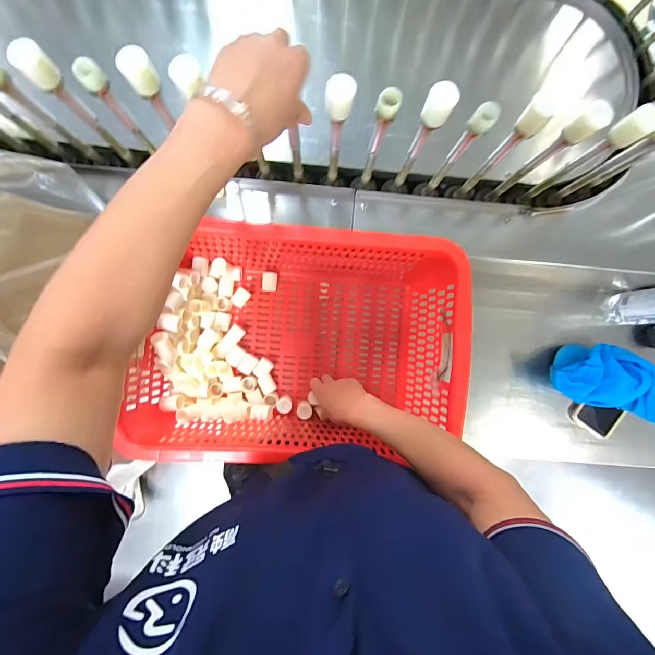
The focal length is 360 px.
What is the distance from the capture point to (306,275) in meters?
0.698

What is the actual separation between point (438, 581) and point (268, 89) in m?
0.356

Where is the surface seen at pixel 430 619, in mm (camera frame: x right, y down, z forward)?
(55, 157, 191)

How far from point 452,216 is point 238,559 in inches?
20.50

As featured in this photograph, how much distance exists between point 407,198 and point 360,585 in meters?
0.500

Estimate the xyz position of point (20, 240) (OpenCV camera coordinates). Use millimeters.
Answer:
(-343, -97, 396)

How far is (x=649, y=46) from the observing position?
55.8cm

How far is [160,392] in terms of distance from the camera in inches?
24.42

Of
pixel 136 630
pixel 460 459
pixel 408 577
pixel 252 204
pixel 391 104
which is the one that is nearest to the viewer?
pixel 136 630

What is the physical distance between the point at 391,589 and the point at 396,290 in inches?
22.14

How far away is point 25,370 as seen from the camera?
0.226 metres

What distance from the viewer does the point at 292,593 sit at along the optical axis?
0.205m

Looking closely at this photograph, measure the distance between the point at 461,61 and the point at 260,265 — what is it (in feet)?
1.903

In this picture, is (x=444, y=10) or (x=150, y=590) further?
(x=444, y=10)

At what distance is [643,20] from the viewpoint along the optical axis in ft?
1.861

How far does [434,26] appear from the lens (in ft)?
2.112

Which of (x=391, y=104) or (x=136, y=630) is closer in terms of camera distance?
(x=136, y=630)

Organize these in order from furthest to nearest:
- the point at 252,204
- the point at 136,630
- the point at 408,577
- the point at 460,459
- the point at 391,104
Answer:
the point at 252,204
the point at 460,459
the point at 391,104
the point at 408,577
the point at 136,630

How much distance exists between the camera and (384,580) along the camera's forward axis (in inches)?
8.34

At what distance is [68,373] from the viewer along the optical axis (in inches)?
9.25

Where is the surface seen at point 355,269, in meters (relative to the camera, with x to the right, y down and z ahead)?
(0.053, -0.107, 0.661)

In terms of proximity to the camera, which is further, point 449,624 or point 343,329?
point 343,329

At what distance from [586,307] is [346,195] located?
572 mm
